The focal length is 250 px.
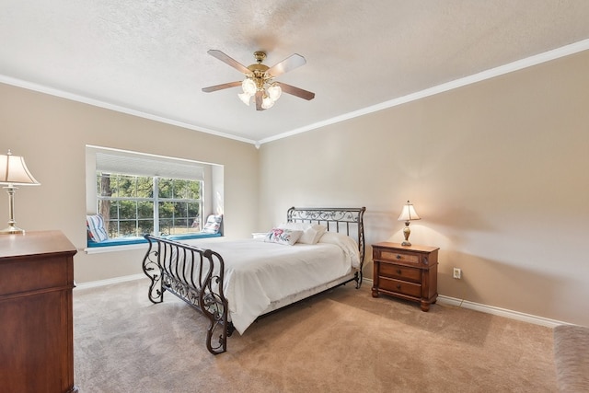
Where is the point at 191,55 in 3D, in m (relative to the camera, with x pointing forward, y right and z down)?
(2.52, -1.02, -1.40)

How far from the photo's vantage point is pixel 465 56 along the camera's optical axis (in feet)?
8.46

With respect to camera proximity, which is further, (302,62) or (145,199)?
(145,199)

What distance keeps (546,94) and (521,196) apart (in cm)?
105

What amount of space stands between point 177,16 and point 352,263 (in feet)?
10.8

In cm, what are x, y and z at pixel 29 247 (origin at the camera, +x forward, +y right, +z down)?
(130, -135, 26)

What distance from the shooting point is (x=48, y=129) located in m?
3.33

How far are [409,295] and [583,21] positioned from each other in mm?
2945

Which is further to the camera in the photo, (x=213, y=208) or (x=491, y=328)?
(x=213, y=208)

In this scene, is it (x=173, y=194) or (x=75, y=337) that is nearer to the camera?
(x=75, y=337)

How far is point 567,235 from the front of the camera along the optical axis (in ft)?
8.01

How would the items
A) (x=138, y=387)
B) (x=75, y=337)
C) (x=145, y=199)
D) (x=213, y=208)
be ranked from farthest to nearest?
(x=213, y=208) > (x=145, y=199) > (x=75, y=337) > (x=138, y=387)

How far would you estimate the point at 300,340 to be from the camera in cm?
229

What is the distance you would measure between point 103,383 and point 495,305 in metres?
3.72

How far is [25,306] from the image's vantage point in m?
1.11

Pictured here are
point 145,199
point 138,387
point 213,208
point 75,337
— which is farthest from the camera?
point 213,208

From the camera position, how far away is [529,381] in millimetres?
1763

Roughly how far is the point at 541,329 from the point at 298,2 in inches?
145

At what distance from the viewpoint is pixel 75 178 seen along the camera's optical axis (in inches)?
139

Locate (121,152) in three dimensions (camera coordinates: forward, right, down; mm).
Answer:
(4191, -2850, -730)

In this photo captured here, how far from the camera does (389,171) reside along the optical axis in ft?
12.1

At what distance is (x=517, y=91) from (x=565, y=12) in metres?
0.84

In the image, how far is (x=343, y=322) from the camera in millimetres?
2633
